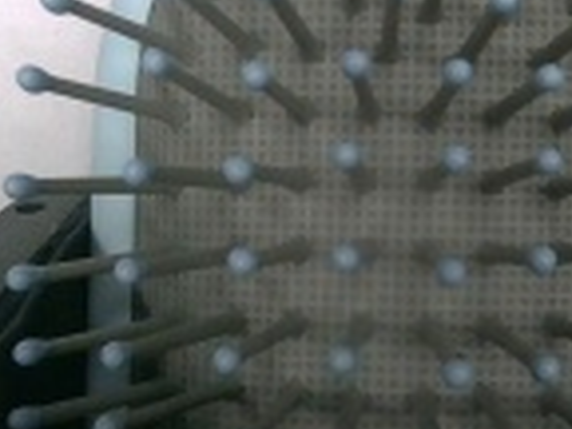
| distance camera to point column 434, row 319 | 7.2 centimetres. |
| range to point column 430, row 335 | 7.2 centimetres. |
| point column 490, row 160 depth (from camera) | 7.3 centimetres. |
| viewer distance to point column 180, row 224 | 7.6 centimetres. |
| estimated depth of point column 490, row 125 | 7.3 centimetres. |
